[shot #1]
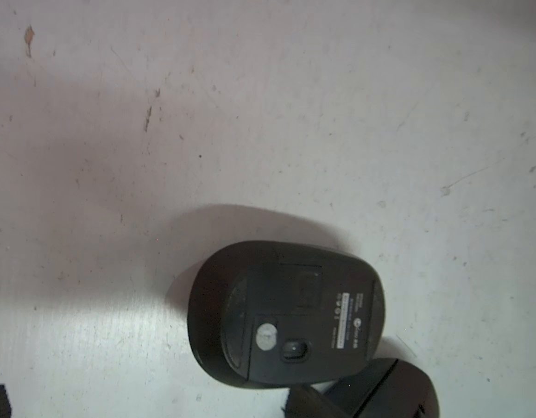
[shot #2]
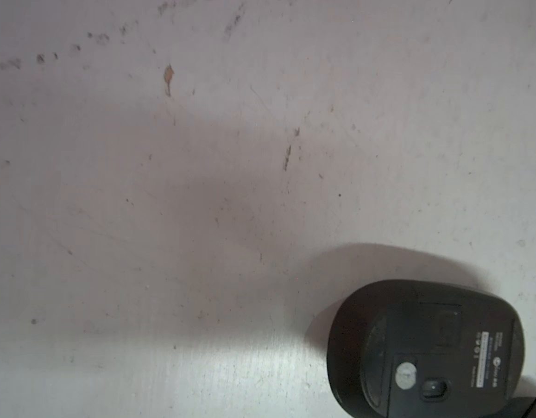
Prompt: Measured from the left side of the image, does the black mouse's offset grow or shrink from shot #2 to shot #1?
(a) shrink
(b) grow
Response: a

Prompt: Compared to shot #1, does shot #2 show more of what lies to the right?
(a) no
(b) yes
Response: a

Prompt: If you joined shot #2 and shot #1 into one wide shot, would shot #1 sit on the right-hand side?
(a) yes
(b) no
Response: a

